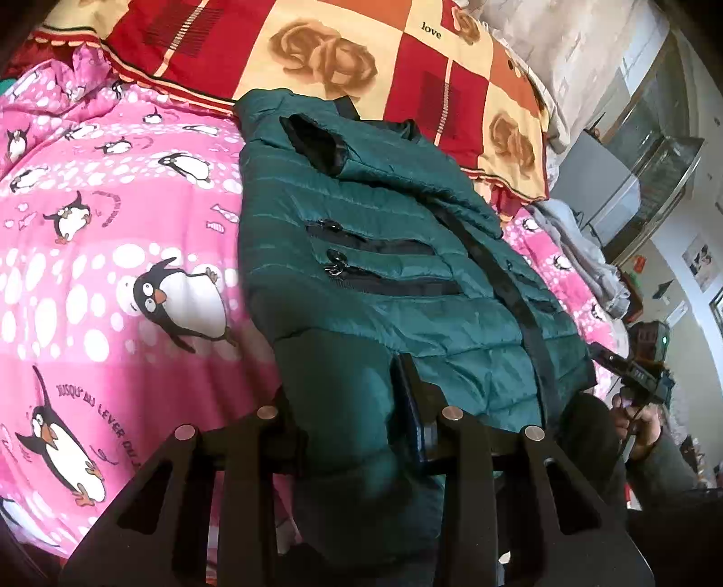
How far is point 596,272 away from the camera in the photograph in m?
0.49

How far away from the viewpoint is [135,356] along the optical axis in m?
0.09

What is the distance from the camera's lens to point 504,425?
143mm

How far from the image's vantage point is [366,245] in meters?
0.19

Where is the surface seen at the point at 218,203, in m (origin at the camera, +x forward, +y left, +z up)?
(0.176, 0.102, 0.067)

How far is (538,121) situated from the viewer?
1.896 ft

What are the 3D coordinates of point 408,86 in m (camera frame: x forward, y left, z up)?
(0.431, -0.099, 0.415)

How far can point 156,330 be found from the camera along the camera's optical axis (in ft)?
0.33

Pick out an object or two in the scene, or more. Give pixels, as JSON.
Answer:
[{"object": "pink penguin blanket", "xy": [113, 271]}]

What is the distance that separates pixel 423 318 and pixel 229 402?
4.39 inches

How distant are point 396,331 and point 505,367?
0.289ft

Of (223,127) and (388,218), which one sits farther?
(223,127)

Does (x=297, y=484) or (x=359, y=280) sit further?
(x=359, y=280)

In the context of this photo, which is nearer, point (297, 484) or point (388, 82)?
point (297, 484)

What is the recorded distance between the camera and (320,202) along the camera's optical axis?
0.19 meters

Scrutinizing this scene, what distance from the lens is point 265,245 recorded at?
135mm

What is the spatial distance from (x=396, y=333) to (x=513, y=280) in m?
0.22

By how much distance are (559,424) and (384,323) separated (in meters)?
0.21
